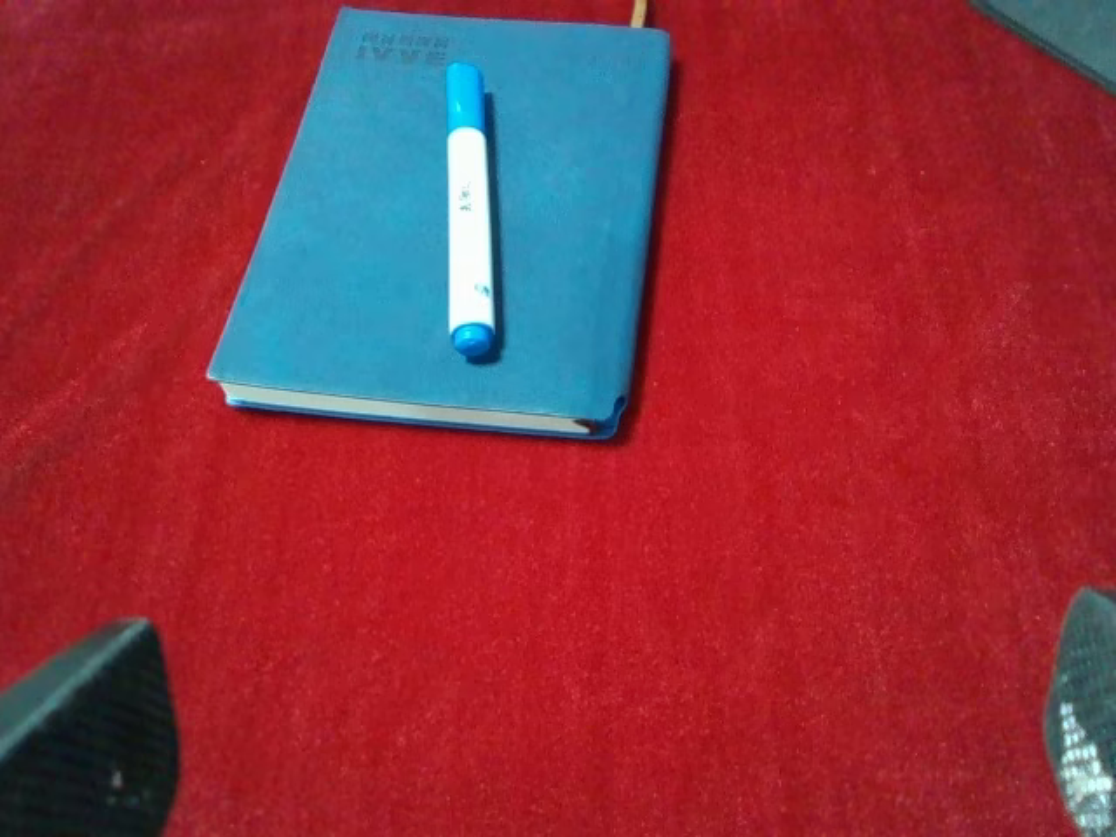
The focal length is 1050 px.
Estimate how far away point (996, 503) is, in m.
0.37
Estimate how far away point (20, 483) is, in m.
0.38
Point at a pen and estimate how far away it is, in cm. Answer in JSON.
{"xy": [468, 210], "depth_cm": 40.5}
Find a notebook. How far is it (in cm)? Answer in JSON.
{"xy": [558, 210], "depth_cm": 42.1}
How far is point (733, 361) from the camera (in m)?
0.40
